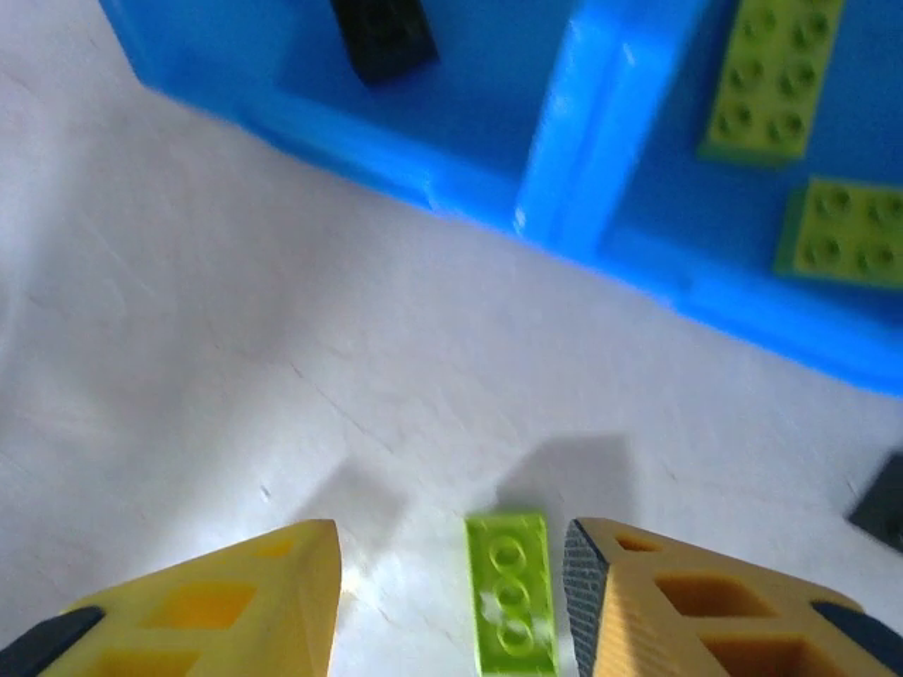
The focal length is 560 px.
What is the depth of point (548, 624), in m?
0.215
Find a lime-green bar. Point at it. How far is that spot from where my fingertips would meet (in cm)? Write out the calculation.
Where the fingertips would meet: at (453, 549), depth ≈ 9.3 cm
Lime-green bar: at (511, 590), depth ≈ 21.7 cm
Forward = object depth − fingertip depth = 21.7 − 9.3 = 12.4 cm
Right of the fingertips ≈ 2.5 cm
Down from the fingertips ≈ 6.3 cm
Distance = √(forward² + right² + down²) = √(12.4² + 2.5² + 6.3²) = 14.1 cm
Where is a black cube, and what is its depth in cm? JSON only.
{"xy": [384, 31], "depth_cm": 20.5}
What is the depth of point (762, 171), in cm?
20.3
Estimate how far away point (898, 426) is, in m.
0.202
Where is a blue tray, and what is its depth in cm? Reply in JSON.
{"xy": [593, 133], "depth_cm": 12.9}
